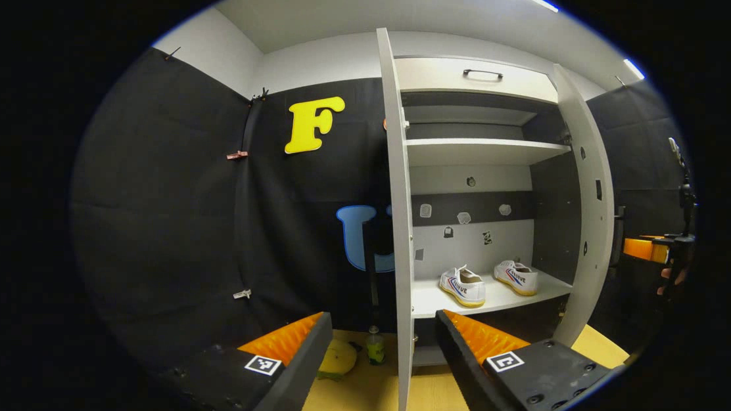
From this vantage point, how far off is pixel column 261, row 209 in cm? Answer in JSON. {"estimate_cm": 88.6}
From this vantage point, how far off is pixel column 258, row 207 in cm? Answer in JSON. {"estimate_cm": 88.7}
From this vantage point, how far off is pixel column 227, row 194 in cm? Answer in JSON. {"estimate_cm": 80.6}
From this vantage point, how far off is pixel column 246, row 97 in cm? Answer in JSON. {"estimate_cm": 90.4}
